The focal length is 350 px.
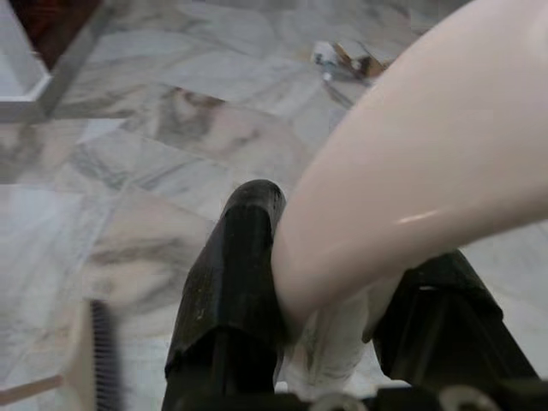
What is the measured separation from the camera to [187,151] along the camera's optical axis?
1132 millimetres

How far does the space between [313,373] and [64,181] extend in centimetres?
115.8

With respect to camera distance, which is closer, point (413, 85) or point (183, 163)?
point (413, 85)

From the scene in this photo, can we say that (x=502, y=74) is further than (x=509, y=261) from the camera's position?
No

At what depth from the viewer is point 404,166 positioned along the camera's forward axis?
0.063 m

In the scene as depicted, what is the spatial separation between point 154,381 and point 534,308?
0.897m

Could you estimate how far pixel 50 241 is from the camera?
916mm

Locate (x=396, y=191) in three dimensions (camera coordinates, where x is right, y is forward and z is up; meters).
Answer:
(0.022, 0.063, 0.001)

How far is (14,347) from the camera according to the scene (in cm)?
76.5

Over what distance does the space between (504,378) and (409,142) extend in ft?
0.153

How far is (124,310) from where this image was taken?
0.818 metres

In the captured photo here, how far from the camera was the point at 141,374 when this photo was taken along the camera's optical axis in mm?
740

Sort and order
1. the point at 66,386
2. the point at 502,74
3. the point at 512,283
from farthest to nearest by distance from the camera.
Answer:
the point at 512,283 > the point at 66,386 > the point at 502,74

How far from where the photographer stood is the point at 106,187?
1.027m

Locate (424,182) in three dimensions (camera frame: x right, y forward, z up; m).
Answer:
(0.026, 0.061, 0.003)

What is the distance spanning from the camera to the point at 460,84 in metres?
0.061

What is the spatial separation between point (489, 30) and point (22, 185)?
1.246m

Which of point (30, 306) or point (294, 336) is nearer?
point (294, 336)

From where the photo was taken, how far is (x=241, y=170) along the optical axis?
3.553 feet

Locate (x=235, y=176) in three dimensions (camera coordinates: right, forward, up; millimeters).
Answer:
(-120, 1066, 70)

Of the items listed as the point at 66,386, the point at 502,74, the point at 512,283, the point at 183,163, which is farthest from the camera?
the point at 183,163
